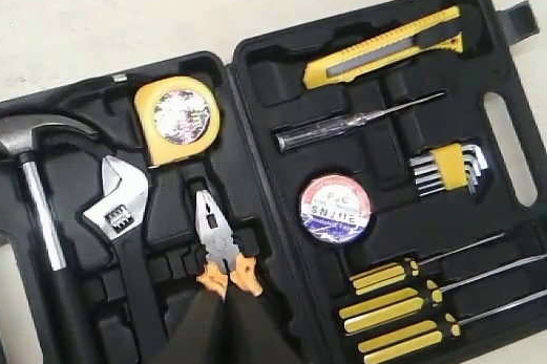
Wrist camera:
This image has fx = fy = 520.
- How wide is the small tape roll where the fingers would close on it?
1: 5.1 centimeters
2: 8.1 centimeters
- 1
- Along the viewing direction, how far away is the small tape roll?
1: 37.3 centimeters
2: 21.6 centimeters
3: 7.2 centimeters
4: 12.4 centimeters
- 1
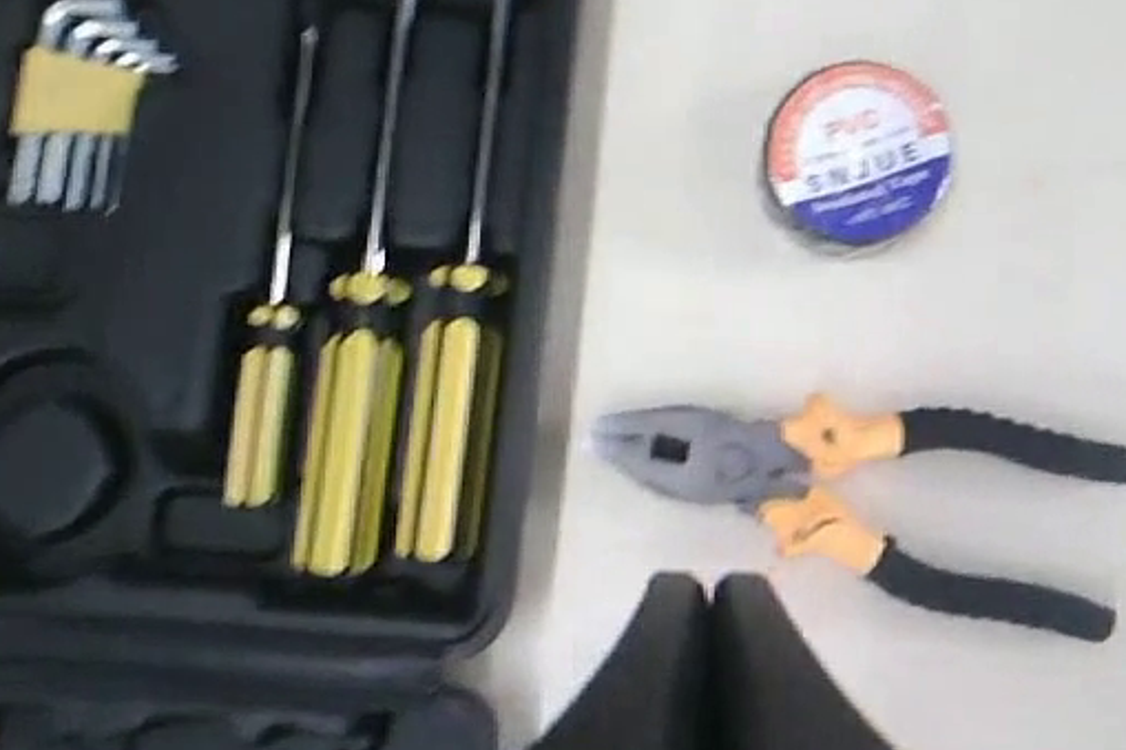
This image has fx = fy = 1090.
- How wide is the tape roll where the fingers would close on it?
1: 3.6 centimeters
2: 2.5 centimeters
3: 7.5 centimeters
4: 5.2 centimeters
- 4
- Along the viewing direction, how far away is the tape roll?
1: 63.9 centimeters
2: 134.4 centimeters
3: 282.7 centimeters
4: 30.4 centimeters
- 4
